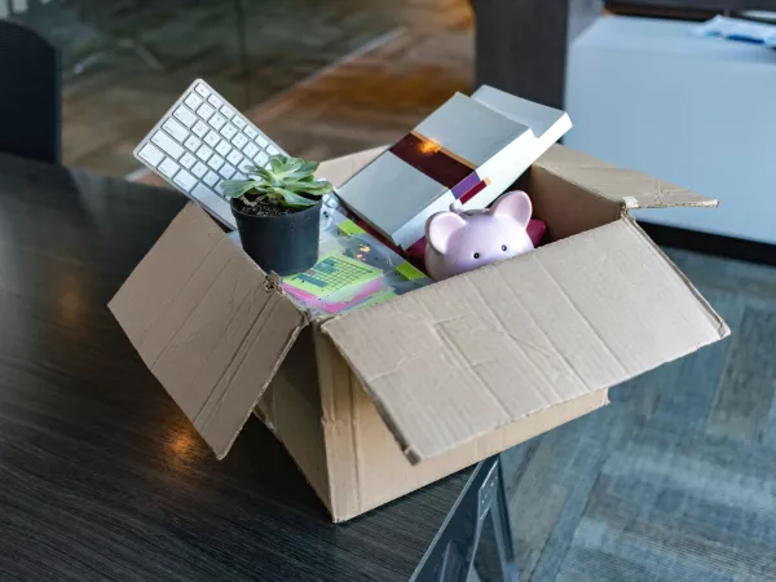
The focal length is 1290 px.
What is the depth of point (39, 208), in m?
2.052
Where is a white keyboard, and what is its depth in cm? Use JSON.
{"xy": [204, 148], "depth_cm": 163.1}
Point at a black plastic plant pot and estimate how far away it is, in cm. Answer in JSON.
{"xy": [281, 239], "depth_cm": 145.7}
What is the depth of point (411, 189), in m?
1.586
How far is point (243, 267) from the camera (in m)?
1.335
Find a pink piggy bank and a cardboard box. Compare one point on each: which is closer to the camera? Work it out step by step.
Pink piggy bank: pixel (477, 236), depth ~ 145.3 cm
Cardboard box: pixel (420, 343), depth ~ 122.2 cm
Compare the depths: 122.2 < 145.3
Closer: cardboard box
